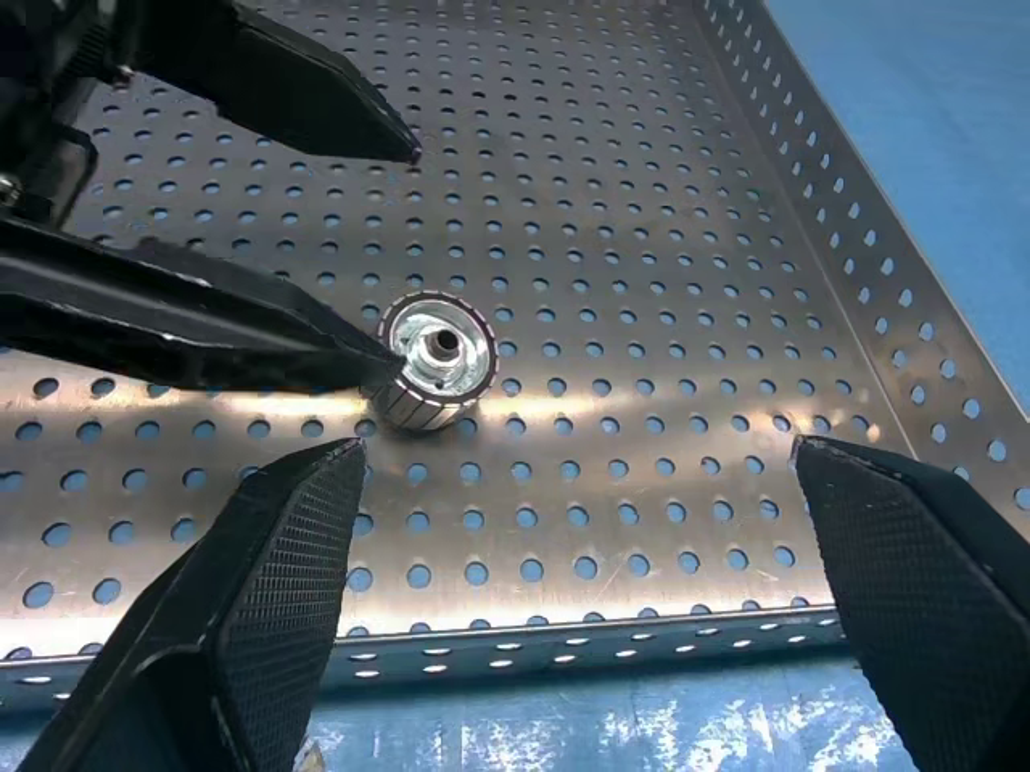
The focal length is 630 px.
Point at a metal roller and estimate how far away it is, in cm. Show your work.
Position in the image: (444, 341)
Endpoints: (430, 430), (442, 292)
Apparent size = √((442 - 430)² + (430 - 292)²) = 139 px
Actual size ≈ 4.3 cm
Distance = focal length × actual size / apparent size = 630 × 4.3 / 139 = 19.5 cm
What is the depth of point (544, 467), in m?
0.201
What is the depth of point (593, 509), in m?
0.197
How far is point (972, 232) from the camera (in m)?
0.319
